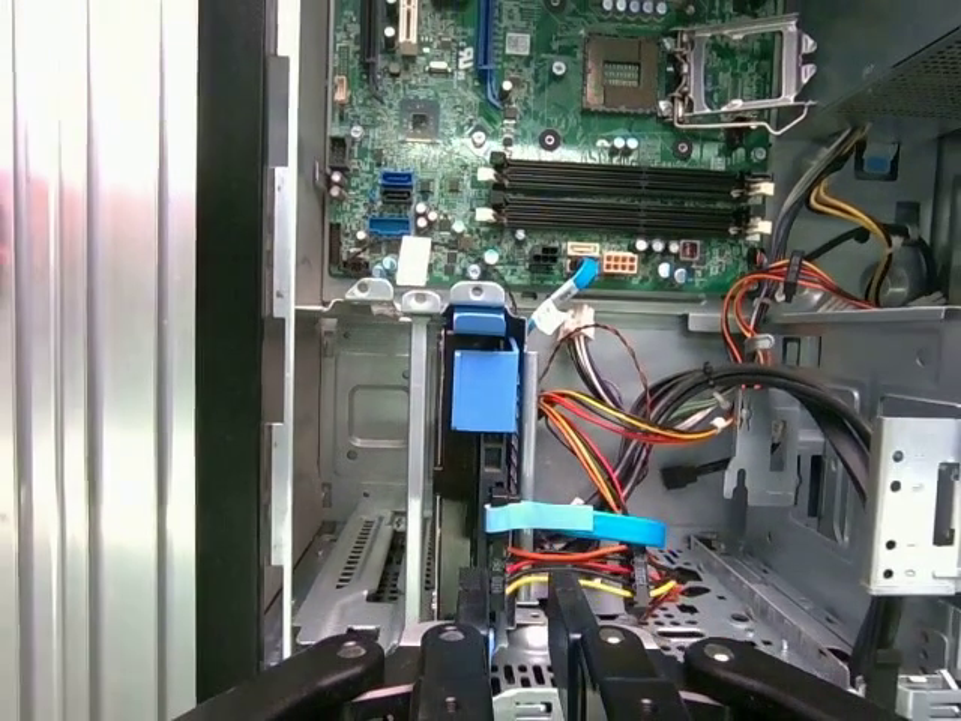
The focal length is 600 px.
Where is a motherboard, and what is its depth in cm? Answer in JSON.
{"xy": [505, 138], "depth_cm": 32.3}
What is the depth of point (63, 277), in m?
0.336
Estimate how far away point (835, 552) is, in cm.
26.8
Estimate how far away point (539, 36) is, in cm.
32.3
